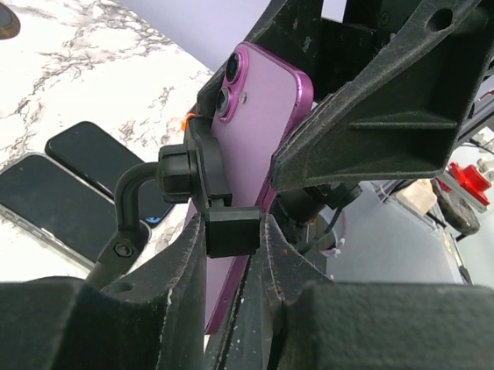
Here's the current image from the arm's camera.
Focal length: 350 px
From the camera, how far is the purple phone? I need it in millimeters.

approx. 144mm

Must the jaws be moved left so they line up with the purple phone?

no

